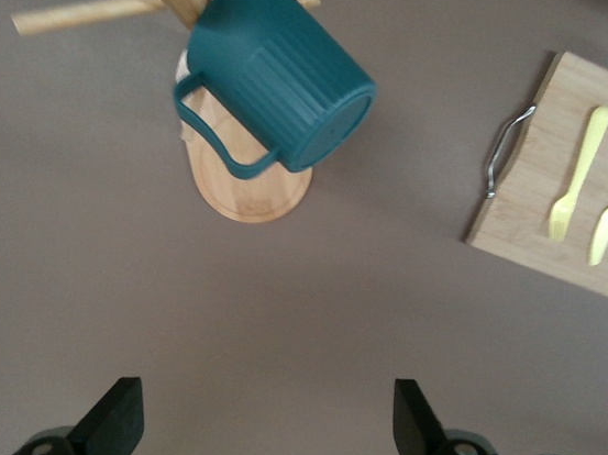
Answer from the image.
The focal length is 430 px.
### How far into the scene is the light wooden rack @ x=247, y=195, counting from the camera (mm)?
Approximately 499 millimeters

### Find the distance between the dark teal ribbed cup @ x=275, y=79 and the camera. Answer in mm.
Approximately 241 millimeters

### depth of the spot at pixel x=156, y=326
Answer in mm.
Approximately 537 millimeters

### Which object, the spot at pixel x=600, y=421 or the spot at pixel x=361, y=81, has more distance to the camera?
The spot at pixel x=600, y=421

